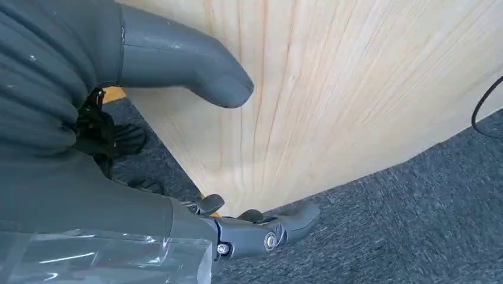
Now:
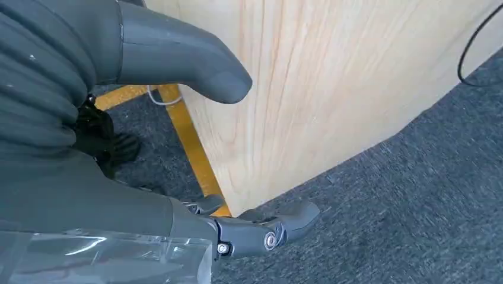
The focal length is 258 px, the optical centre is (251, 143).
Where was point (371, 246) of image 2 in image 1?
[362, 274]
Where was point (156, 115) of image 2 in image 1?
hidden
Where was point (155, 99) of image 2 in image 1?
hidden
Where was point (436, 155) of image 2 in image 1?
[446, 189]
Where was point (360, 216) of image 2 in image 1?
[355, 241]
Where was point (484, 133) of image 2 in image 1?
out of view
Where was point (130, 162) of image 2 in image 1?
[134, 154]
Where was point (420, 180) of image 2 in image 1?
[424, 213]
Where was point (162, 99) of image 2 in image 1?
hidden
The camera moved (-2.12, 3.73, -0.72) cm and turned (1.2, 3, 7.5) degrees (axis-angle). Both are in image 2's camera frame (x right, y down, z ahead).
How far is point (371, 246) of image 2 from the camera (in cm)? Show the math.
Same point in image 1: (362, 274)
Lens distortion: small
With the camera's turn undone = (362, 274) rotated by (-1.2, -3, -7.5) degrees = (364, 263)
Shift in y = 263 - 246 = 17 px
Pixels from centre = 263 - 143 = 120 px
Depth = (focal length * move down - pixels from centre * move ahead) / shift = (258 * 3.73 - 120 * (-0.72)) / 17 = (962.34 - (-86.4)) / 17 = 1048.74 / 17 = 61.7 cm
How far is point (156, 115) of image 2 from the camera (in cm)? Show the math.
Same point in image 1: hidden, so can't triangulate
Depth by eye: about 71.9 cm
